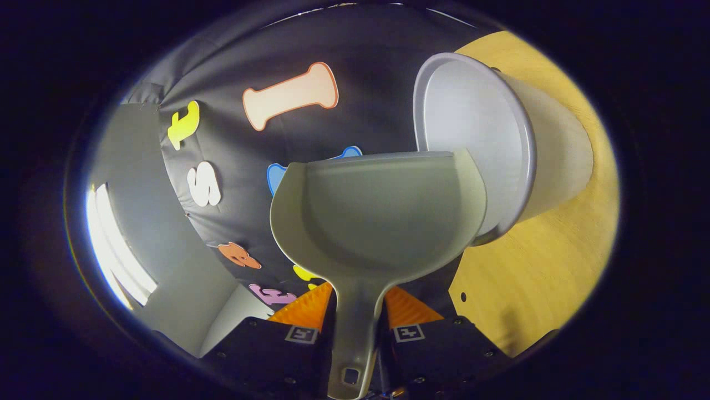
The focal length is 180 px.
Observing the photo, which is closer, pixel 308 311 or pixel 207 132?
pixel 308 311

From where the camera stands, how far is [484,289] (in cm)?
37.8

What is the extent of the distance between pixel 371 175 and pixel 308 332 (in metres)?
0.161

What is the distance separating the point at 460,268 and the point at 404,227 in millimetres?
531

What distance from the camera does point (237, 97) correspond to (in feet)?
0.959

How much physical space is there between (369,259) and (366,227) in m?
0.033

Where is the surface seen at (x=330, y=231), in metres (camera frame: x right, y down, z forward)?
(-0.019, 0.015, 0.171)

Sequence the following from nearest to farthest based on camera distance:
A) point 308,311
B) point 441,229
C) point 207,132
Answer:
point 308,311
point 441,229
point 207,132

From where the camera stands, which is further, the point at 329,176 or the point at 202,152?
the point at 202,152

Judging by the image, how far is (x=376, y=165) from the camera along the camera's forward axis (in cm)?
17.8

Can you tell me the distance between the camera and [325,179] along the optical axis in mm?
189

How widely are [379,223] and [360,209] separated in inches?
0.95

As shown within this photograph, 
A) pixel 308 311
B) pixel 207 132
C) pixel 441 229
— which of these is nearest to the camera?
pixel 308 311

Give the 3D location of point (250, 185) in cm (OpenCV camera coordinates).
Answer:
(-27.2, -10.0, 44.1)

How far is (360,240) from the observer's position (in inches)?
6.36

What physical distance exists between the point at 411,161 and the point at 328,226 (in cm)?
11.2

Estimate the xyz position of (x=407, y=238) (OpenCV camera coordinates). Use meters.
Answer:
(0.050, 0.021, 0.151)

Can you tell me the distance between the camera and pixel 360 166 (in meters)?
0.182

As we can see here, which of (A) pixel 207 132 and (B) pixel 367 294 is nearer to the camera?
(B) pixel 367 294

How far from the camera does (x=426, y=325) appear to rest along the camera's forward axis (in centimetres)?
7.0

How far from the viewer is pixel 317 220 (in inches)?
6.99

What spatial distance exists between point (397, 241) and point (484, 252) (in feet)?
1.313

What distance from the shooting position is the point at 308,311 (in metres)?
0.094
